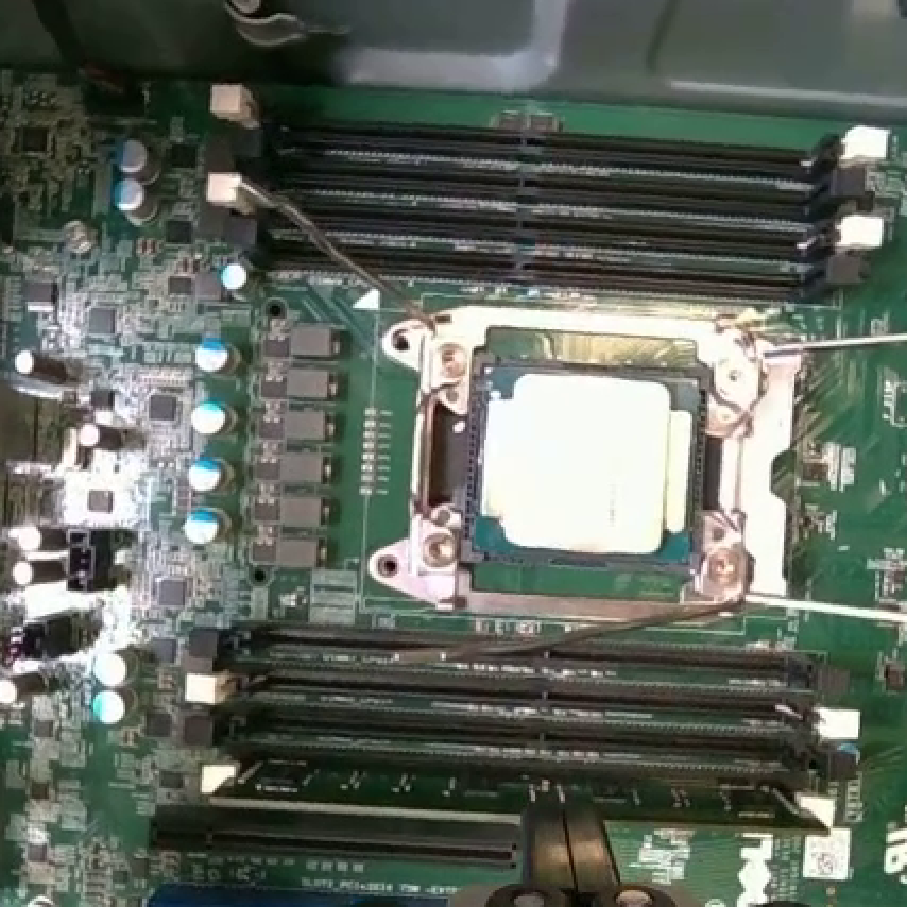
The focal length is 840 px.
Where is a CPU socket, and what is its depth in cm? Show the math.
Location: (597, 449)
Edges: (414, 454), (770, 476)
Span in the image = sqrt((770 - 414)^2 + (476 - 454)^2) = 357 px
Real span: about 8.7 cm
Depth = focal length * real span / span in the image = 840 * 8.7 / 357 = 20.5 cm
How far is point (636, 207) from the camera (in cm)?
20.8
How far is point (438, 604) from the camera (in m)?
0.205
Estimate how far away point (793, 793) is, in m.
0.205
